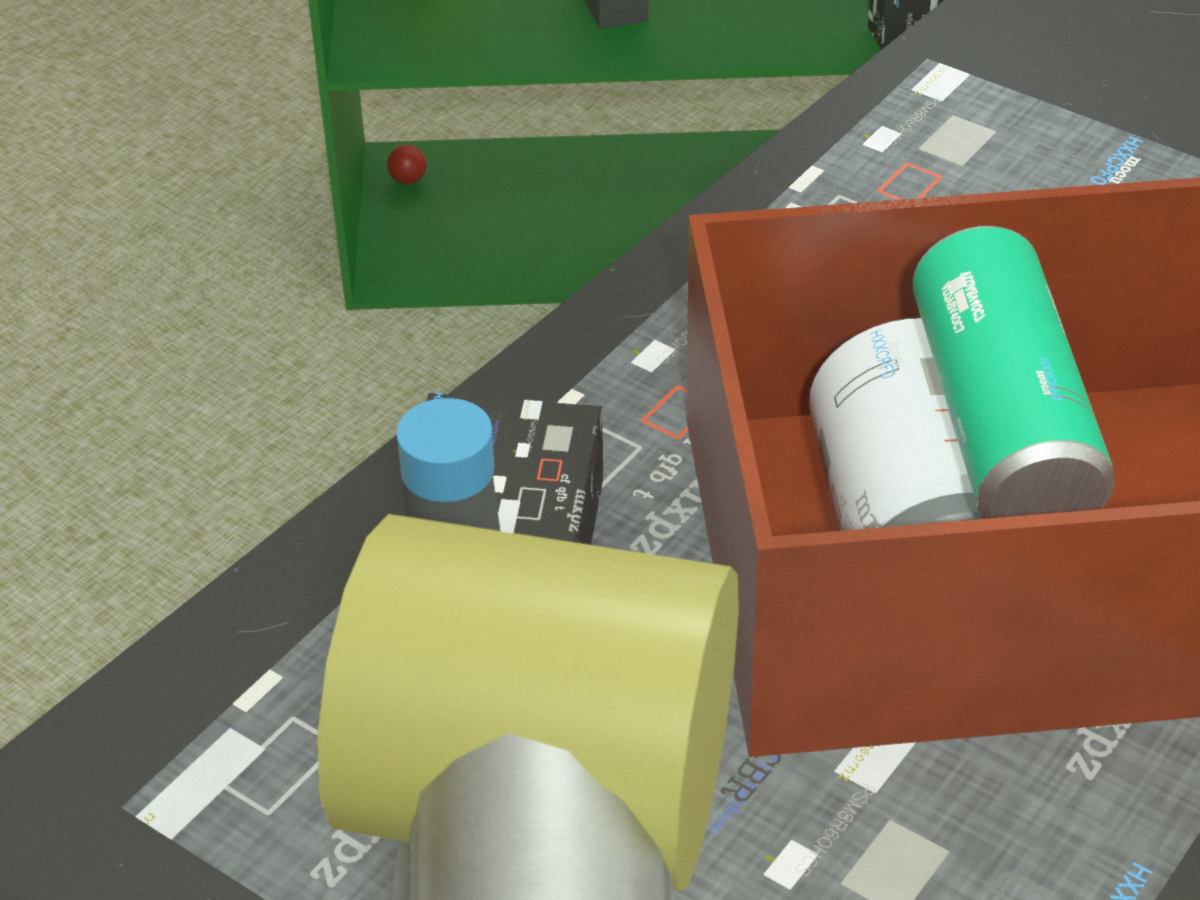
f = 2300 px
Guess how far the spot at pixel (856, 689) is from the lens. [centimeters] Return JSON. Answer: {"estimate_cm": 90.0}
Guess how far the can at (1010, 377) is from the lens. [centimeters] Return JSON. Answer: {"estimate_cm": 88.3}
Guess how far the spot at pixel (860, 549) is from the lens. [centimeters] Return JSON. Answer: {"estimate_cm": 84.5}
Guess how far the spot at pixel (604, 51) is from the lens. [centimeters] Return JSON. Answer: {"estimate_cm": 218.4}
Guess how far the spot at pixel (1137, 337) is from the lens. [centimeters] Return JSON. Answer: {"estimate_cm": 105.1}
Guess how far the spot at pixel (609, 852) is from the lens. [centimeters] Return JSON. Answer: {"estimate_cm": 52.9}
